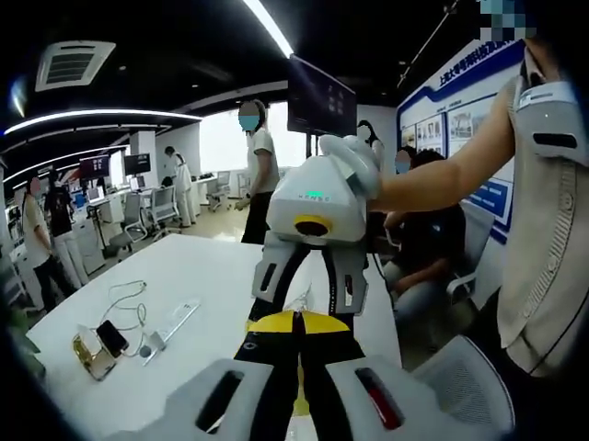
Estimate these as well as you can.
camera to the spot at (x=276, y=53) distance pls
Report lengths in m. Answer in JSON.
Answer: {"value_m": 2.3}
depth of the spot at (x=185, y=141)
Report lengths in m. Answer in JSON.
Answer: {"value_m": 5.1}
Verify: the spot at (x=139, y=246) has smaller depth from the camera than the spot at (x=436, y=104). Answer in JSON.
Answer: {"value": false}
